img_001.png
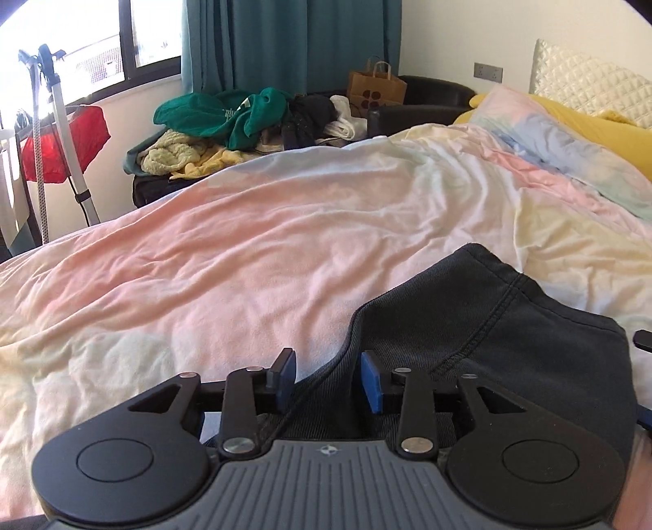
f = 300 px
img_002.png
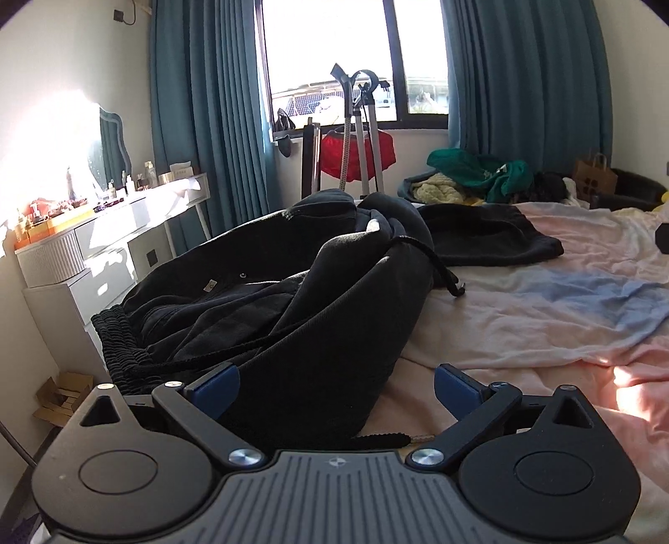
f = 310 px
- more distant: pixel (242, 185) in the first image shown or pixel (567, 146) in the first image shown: Pixel (567, 146) in the first image shown.
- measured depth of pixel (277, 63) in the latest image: 178.3 cm.
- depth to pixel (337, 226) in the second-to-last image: 28.6 cm.
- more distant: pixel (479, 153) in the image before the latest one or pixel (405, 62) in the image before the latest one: Pixel (405, 62) in the image before the latest one.
